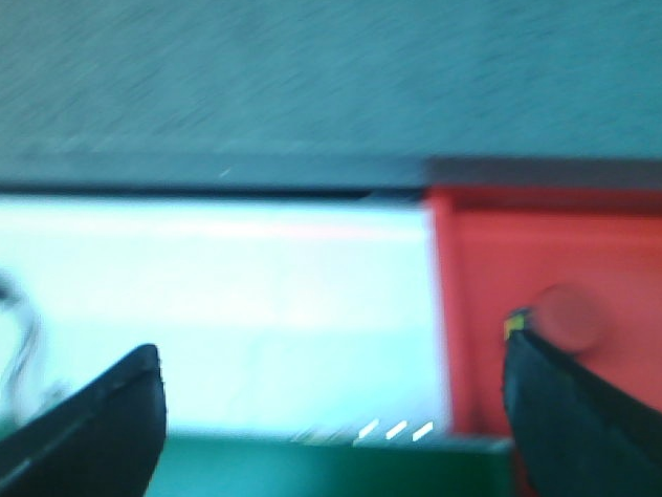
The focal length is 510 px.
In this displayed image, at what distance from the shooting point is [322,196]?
1.292ft

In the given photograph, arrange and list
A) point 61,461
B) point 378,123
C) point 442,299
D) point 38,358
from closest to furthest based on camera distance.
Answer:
point 61,461
point 378,123
point 442,299
point 38,358

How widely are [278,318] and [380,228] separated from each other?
100 millimetres

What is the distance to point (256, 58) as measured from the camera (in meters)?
0.33

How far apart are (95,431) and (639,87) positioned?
335 millimetres

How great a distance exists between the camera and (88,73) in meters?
0.32

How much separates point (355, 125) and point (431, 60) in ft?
0.22

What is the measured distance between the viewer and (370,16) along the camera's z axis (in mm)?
333

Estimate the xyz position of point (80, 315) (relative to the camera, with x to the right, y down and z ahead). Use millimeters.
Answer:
(-177, 47, 366)

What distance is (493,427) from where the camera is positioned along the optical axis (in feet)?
1.06

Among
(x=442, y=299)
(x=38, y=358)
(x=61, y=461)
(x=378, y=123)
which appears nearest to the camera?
(x=61, y=461)

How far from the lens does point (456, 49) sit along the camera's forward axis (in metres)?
0.32

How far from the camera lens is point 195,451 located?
26.3 cm

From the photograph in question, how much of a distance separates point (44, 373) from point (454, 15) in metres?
0.36

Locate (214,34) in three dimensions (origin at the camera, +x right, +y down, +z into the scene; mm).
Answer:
(-76, -139, 333)

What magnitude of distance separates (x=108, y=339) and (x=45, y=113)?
0.500 feet

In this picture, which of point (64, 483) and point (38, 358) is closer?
point (64, 483)

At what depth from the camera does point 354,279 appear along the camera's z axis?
0.37 m

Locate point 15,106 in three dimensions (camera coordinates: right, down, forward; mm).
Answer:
(-195, -88, 317)

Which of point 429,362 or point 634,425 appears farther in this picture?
point 429,362

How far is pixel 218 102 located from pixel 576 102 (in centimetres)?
21.3

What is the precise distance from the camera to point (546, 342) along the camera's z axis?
0.11 metres
